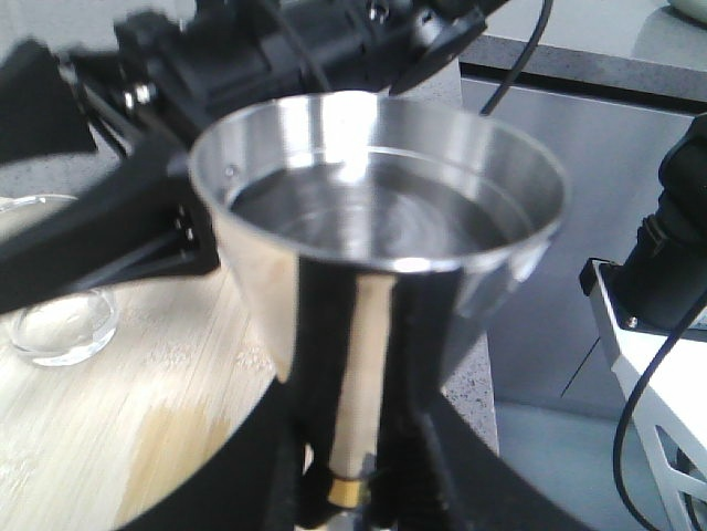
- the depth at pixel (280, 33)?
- 8.3 inches
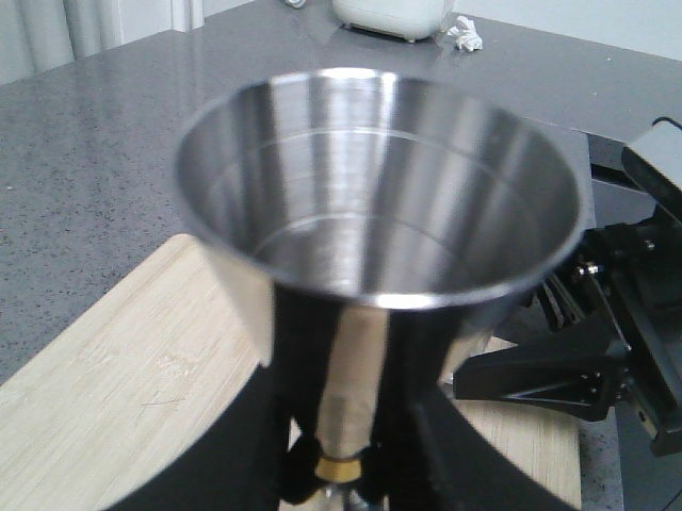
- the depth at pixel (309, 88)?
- 3.9 inches
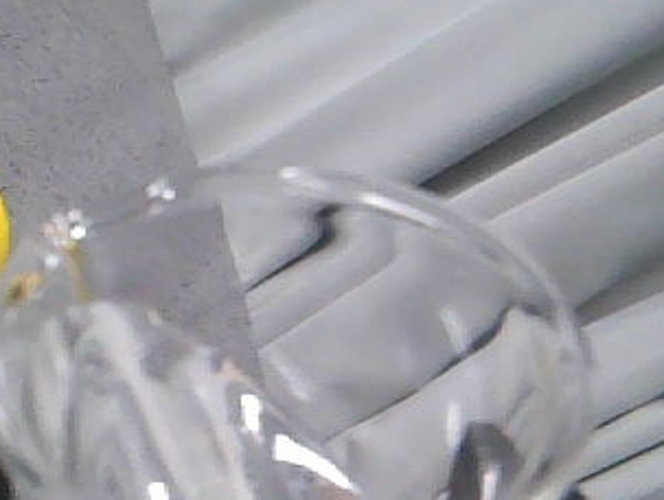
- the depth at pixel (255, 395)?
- 4.7 inches
